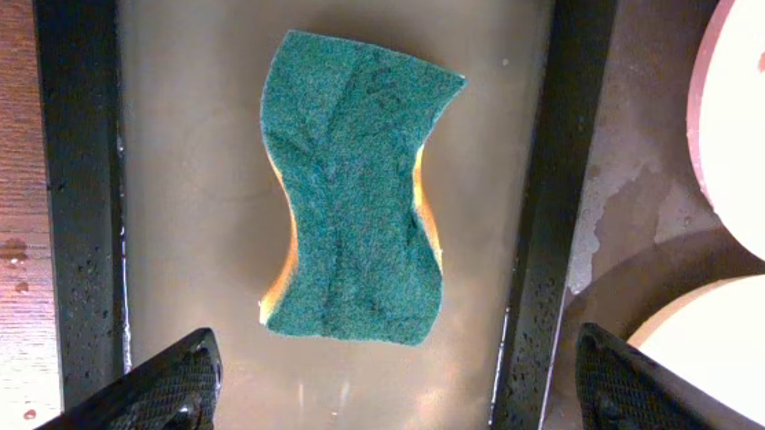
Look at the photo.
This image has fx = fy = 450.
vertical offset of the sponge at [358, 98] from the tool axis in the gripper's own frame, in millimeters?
You'd move 32 millimeters up.
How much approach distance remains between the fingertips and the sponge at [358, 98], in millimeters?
Close to 89 millimeters.
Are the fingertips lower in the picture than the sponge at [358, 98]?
Yes.
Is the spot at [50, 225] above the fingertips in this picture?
Yes.
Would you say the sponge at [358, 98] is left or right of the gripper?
Confirmed: left.
